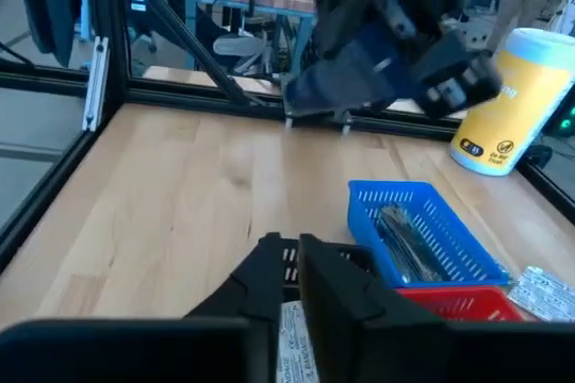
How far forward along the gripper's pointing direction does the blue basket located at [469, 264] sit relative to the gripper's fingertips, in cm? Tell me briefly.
21.5 cm along the approach axis.
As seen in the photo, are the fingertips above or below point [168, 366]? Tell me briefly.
The fingertips appear above point [168, 366] in the photo.
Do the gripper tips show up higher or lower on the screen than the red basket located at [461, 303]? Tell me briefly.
The gripper tips are higher in the picture.
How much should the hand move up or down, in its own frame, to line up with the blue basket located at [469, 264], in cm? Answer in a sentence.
It's 14.5 cm down in the gripper's frame.
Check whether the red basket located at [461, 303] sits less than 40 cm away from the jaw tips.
yes
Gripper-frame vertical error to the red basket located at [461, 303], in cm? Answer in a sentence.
The gripper should go 15.2 cm down.
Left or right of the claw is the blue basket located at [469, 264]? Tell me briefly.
Going by the photo, right.
